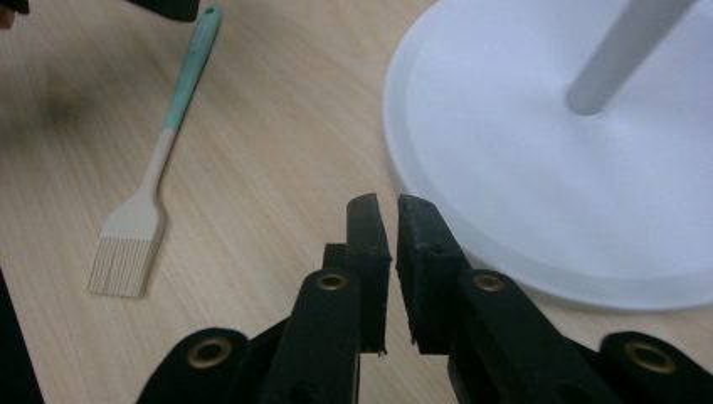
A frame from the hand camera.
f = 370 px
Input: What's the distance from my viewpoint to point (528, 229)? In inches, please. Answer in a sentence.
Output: It's about 6 in away.
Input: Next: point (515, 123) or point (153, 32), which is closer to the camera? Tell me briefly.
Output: Looks like point (515, 123).
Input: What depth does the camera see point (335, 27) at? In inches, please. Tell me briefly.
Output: 10 in from the camera.
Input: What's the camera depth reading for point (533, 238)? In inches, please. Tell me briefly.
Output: 6 in, roughly.
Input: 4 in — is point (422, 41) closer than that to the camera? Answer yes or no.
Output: no
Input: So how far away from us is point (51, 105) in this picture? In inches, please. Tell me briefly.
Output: Looks like 10 in.
